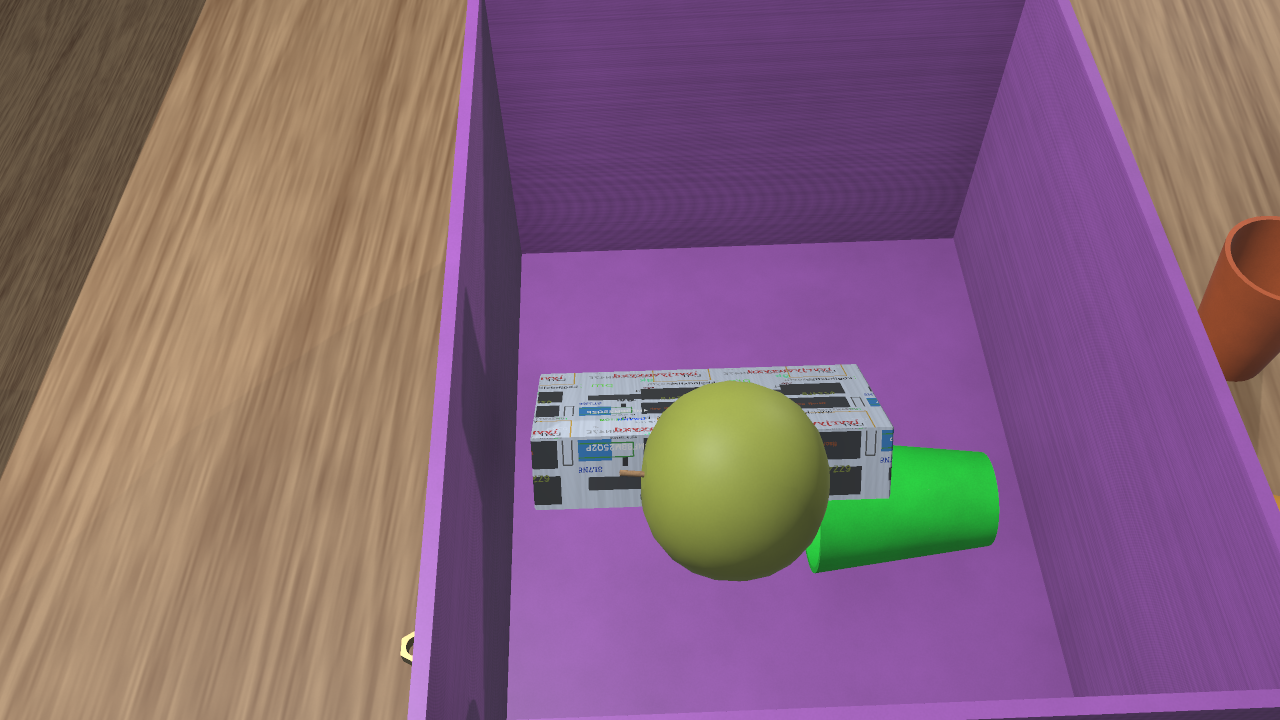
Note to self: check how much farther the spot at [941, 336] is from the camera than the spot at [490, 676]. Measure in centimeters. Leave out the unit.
19.6

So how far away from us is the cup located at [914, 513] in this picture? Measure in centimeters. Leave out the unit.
58.3

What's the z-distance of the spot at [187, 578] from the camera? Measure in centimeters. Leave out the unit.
63.5

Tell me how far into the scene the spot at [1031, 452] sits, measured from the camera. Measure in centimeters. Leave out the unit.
63.5

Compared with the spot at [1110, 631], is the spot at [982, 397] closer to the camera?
no

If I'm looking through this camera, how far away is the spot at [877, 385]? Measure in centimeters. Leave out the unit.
70.1

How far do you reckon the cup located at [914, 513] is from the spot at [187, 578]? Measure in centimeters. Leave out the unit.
39.4

